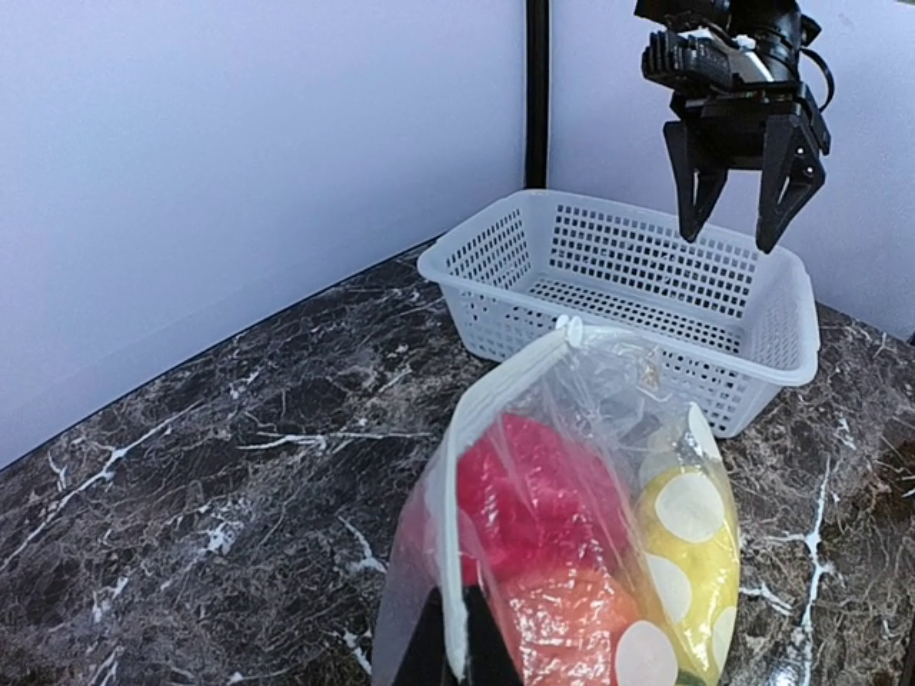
Is the orange-red round food located at (564, 618) left or right of the gripper, and by how much (centimetres)? Digits only. Positive means left.
-3.2
How far ahead of the fingertips is the orange-red round food located at (564, 618), measured along the gripper's pointing direction (centimetres)? Digits only.
2.1
How far is it, along the gripper's heading, from the fingertips to the bag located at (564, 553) (centimetres)? Digits only.
4.4
which way to nudge the arm for the bag, left or right
right
